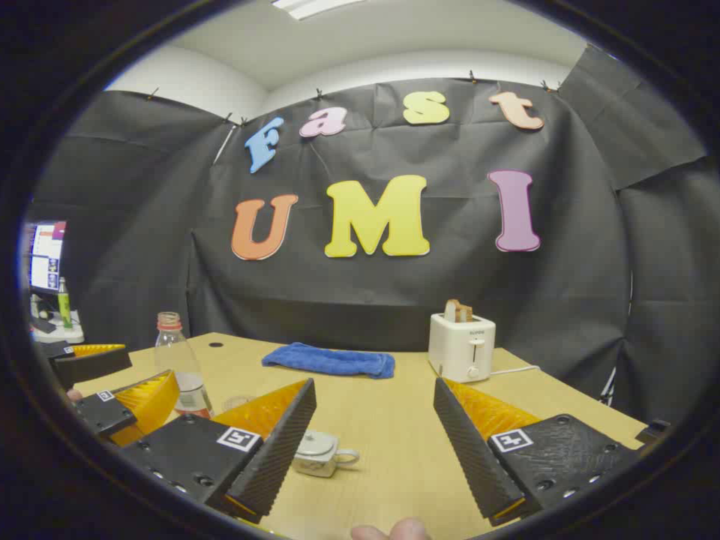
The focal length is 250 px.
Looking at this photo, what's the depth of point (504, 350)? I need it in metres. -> 0.630 m or so.
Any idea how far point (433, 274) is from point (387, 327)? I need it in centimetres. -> It comes to 24.0 cm.
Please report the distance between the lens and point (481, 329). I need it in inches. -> It's about 17.7 in away.
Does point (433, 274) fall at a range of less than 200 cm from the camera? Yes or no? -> yes
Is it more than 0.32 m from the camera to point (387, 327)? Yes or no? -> yes
